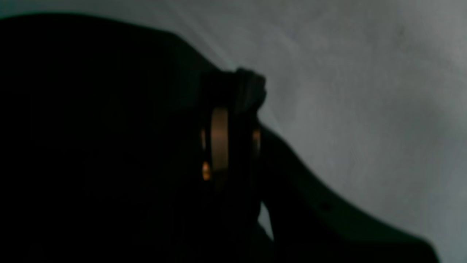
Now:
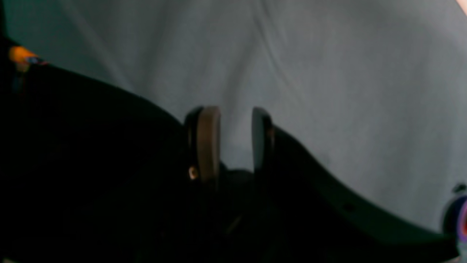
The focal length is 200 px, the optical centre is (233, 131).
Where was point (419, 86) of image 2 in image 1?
out of view
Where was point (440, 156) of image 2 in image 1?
out of view
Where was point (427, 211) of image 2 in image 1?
out of view
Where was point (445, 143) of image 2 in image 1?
out of view
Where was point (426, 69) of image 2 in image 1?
out of view
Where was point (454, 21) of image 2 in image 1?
out of view
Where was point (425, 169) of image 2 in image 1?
out of view
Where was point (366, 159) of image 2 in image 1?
out of view
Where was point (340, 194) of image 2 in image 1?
on the gripper
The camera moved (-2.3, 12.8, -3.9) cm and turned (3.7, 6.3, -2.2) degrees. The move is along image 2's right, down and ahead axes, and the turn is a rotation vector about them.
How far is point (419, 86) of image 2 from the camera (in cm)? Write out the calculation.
Match in image 1: out of view, so can't triangulate
Depth by eye ≈ 19.6 cm
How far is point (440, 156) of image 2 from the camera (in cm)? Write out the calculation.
Match in image 1: out of view, so can't triangulate
Depth by eye ≈ 19.9 cm
